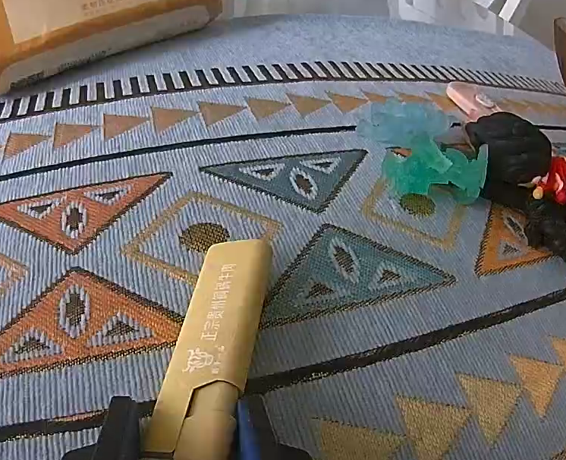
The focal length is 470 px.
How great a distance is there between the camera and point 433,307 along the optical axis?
16.5 cm

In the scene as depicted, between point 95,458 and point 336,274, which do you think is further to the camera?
point 336,274

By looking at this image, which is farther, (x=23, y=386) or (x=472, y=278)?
(x=472, y=278)

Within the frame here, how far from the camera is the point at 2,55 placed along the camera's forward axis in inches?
8.68

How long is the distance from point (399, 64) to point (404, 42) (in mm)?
66

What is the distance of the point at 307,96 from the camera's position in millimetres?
271

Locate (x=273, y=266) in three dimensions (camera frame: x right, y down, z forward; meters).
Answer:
(-0.003, 0.013, 0.168)

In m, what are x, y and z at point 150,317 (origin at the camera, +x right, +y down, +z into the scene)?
(-0.042, 0.028, 0.144)

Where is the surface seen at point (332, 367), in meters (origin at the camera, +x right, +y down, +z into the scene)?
(0.016, 0.042, 0.140)

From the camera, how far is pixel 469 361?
0.149 meters

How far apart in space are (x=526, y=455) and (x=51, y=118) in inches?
10.48

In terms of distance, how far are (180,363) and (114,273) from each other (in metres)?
0.049

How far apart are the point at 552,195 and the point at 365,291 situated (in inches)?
4.30

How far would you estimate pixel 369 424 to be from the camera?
0.419 feet

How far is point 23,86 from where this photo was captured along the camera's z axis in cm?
25.5

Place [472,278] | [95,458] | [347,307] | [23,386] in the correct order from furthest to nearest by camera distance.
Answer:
[472,278] → [347,307] → [23,386] → [95,458]

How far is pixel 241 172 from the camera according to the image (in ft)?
0.677

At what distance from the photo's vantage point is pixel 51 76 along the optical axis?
266 mm

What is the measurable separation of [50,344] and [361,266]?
0.114m

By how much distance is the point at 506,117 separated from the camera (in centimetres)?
19.2

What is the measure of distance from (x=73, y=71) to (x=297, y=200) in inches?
7.21

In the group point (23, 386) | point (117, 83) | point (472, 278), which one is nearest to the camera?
point (23, 386)

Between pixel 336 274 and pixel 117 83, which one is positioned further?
pixel 117 83
